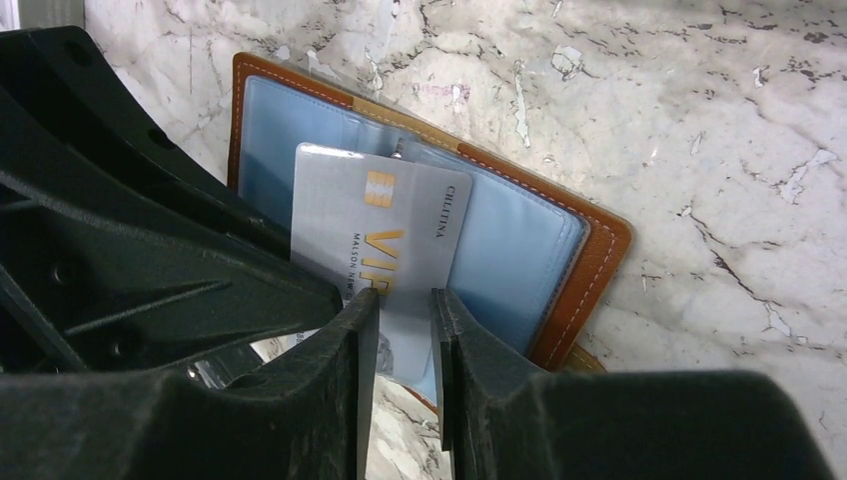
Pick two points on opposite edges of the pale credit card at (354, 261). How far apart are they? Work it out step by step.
Physical size: about 5.3 cm
Opposite edges: (292, 249), (446, 280)
Apparent size = sqrt((446 - 292)^2 + (280 - 249)^2) = 157 px
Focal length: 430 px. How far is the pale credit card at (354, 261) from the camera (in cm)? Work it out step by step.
Distance = focal length * physical size / apparent size = 430 * 5.3 / 157 = 14.5 cm
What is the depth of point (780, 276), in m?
0.097
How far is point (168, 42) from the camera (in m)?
0.230
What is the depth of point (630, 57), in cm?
10.4
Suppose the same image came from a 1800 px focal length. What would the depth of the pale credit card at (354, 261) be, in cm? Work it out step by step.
Distance = focal length * physical size / apparent size = 1800 * 5.3 / 157 = 60.8 cm
